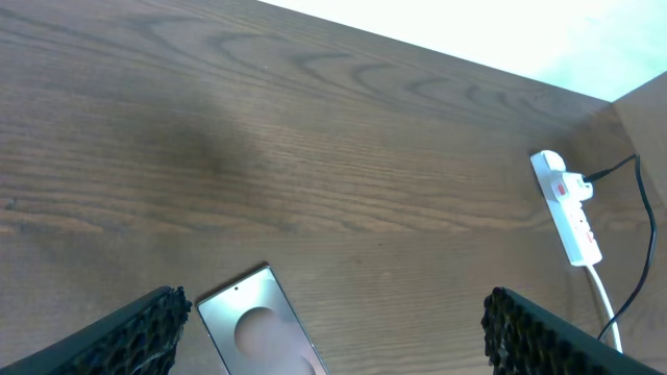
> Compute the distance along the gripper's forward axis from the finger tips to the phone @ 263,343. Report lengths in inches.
5.7in.
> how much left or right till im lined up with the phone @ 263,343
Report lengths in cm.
6.7cm left.
